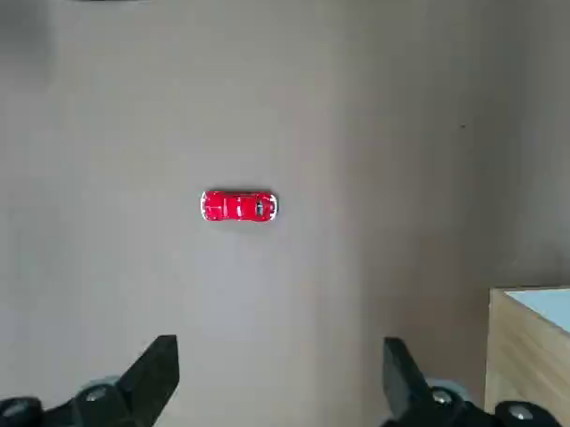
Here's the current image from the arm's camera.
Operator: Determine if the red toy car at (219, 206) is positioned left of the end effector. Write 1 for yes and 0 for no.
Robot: 1
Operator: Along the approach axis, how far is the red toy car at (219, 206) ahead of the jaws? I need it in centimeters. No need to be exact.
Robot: 40
